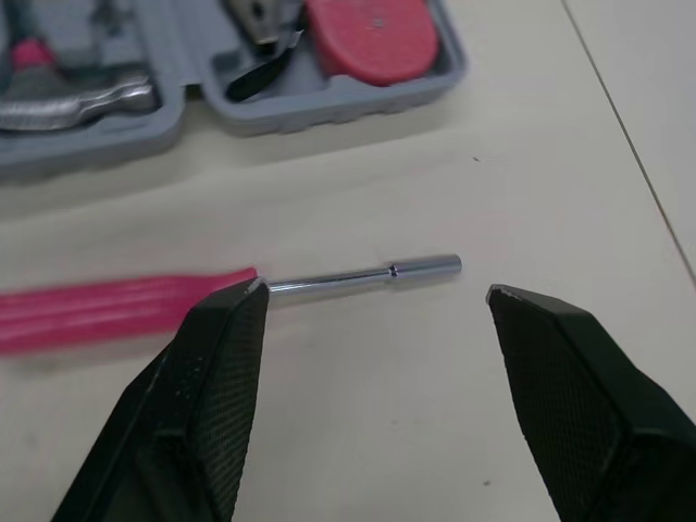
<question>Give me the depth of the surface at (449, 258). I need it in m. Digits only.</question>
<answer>0.183</answer>
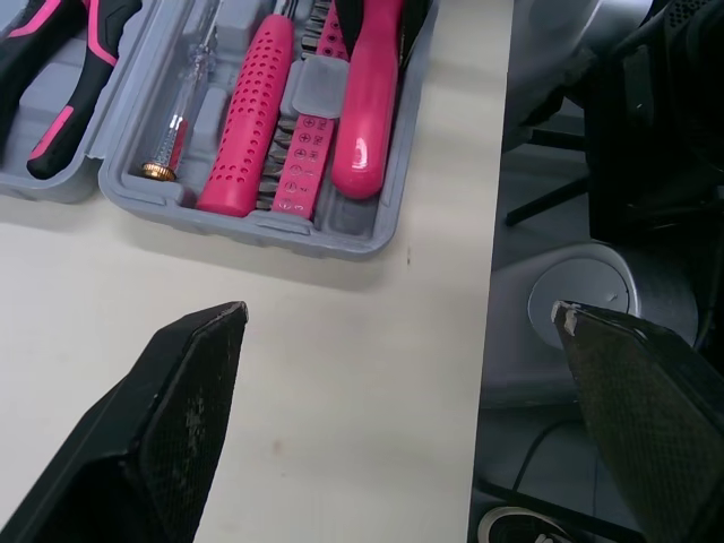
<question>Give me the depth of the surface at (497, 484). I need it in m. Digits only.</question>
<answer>0.810</answer>
